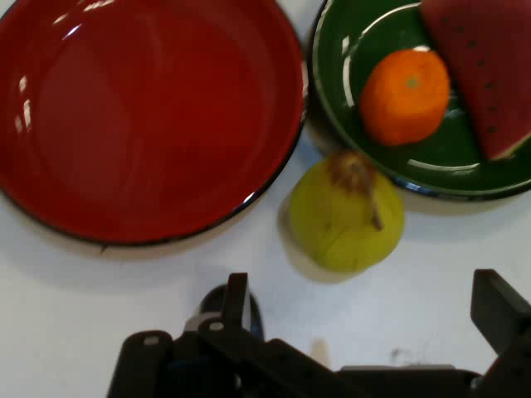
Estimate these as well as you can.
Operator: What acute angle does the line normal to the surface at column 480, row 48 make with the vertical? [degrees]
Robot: 41 degrees
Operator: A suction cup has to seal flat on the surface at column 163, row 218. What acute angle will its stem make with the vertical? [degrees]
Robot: 40 degrees
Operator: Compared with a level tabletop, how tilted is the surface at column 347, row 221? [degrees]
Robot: 52 degrees
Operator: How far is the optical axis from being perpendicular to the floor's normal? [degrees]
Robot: 72 degrees
